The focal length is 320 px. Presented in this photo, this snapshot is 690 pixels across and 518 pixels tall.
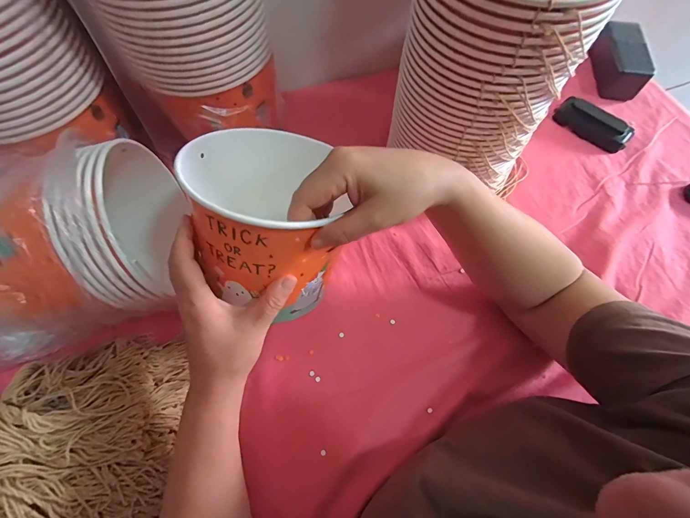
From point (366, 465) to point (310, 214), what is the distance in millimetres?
258

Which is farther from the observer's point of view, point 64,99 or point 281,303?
point 64,99

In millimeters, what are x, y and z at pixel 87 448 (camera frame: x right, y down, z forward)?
(-227, 167, 286)

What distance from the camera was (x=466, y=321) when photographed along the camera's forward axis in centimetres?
37.5

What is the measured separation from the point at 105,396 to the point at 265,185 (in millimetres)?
251

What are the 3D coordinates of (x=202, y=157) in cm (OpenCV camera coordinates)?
(-13.2, -9.4, 30.1)

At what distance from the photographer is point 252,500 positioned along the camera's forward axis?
0.983ft

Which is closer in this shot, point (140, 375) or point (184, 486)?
point (184, 486)

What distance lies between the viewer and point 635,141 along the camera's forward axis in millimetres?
496

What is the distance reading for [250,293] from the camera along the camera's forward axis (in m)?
0.29

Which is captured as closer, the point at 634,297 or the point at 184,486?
the point at 184,486

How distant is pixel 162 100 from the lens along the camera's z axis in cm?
36.4

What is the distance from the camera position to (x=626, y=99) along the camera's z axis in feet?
1.81

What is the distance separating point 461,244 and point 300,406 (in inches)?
9.22

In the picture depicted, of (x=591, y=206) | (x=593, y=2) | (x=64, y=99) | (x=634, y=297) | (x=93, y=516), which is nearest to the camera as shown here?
(x=593, y=2)

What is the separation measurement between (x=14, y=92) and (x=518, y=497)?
53.5 cm

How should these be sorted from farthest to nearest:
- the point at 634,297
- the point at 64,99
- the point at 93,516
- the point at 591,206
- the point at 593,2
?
1. the point at 591,206
2. the point at 634,297
3. the point at 64,99
4. the point at 93,516
5. the point at 593,2

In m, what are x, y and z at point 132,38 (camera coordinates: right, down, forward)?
(-0.198, -0.205, 0.304)

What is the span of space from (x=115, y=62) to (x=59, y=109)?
7.9cm

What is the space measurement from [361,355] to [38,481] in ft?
0.98

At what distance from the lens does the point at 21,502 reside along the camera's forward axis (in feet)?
0.87

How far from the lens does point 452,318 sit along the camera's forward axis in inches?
14.91

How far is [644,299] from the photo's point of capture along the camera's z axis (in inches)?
15.37
